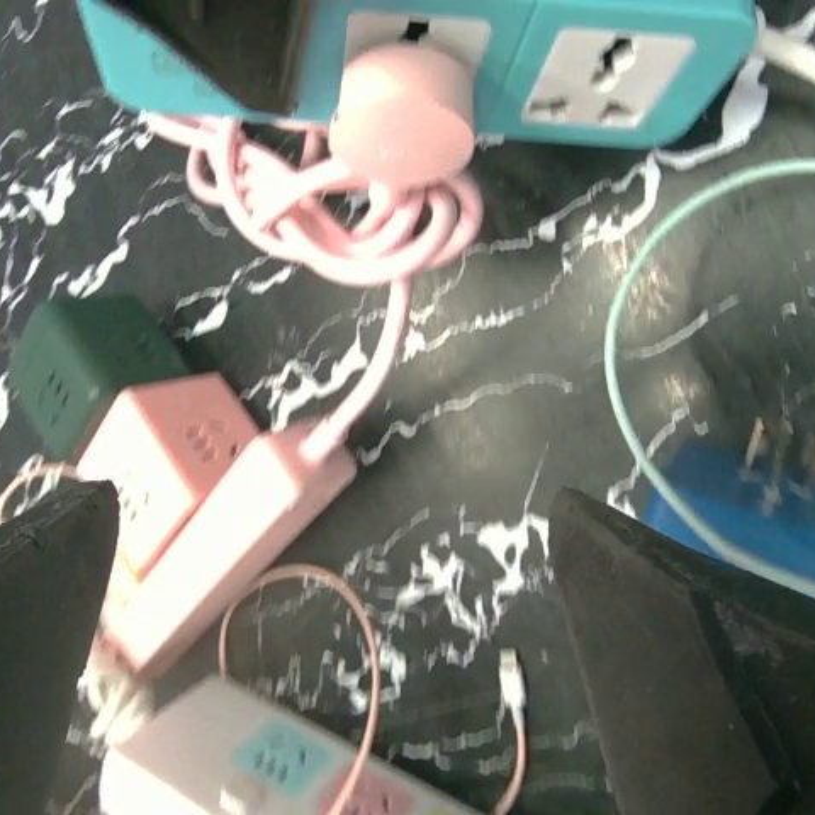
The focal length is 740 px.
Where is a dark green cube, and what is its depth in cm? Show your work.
Pixel: (97, 348)
Opposite edges: (22, 406), (150, 314)
Apparent size = sqrt((150 - 22)^2 + (406 - 314)^2) = 158 px
Real size: about 7.3 cm
Distance from the camera = focal length * real size / apparent size = 740 * 7.3 / 158 = 34.2 cm
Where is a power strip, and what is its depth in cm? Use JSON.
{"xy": [226, 756], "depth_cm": 32.6}
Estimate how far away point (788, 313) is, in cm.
23.0
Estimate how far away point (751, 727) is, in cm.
7.7
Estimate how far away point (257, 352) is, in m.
0.35
